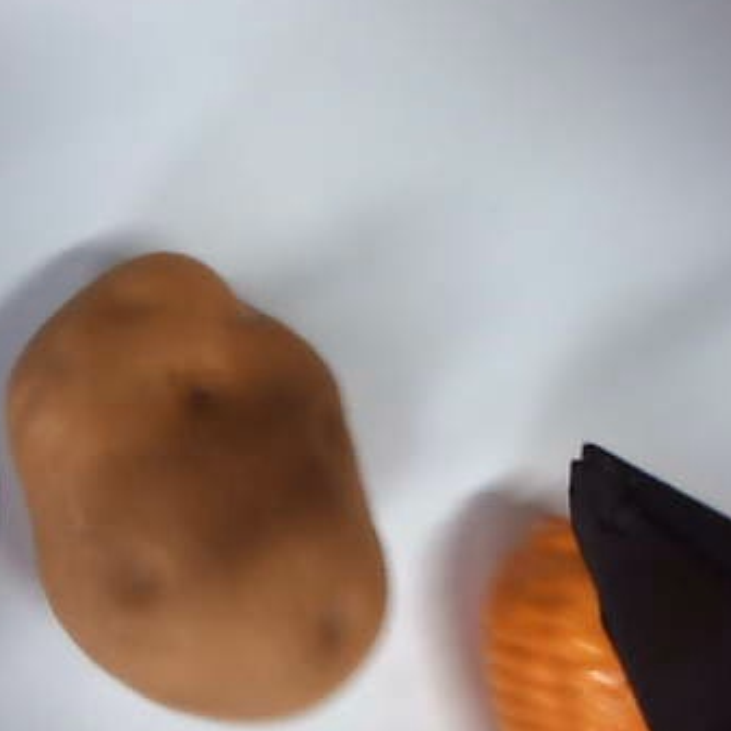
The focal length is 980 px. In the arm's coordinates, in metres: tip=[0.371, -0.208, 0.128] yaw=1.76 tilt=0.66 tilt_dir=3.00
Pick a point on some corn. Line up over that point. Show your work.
Corn: pixel (565, 686)
Where the gripper would land: (233, 496)
Offset right in the image ≈ 0.071 m
Offset up in the image ≈ -0.034 m
Image right, in the arm's axes = (cos(yaw), sin(yaw)) = (cos(1.76), sin(1.76)) = (-0.188, 0.982)
Image up, in the arm's axes = (-sin(yaw), cos(yaw)) = (-0.982, -0.188)
Move = offset right × image right + offset up × image up = 0.071 × (-0.188, 0.982) + (-0.034) × (-0.982, -0.188) = (0.020, 0.076) m
Goal = tip + move = (0.371, -0.208) + (0.020, 0.076) = (0.391, -0.132) m
Length of the move = √(0.020² + 0.076²) = 0.079 m
Lined up before moving (within 0.02 m)? 0.079 ≥ 0.02, so no
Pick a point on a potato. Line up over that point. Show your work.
Potato: pixel (198, 489)
Where the gripper would land: (233, 496)
Offset right in the image ≈ -0.006 m
Offset up in the image ≈ 0.001 m
Image right, in the arm's axes = (cos(yaw), sin(yaw)) = (cos(1.76), sin(1.76)) = (-0.188, 0.982)
Image up, in the arm's axes = (-sin(yaw), cos(yaw)) = (-0.982, -0.188)
Move = offset right × image right + offset up × image up = -0.006 × (-0.188, 0.982) + 0.001 × (-0.982, -0.188) = (0.000, -0.006) m
Goal = tip + move = (0.371, -0.208) + (0.000, -0.006) = (0.371, -0.214) m
Length of the move = √(0.000² + (-0.006)²) = 0.006 m
Lined up before moving (within 0.02 m)? 0.006 < 0.02, so yes
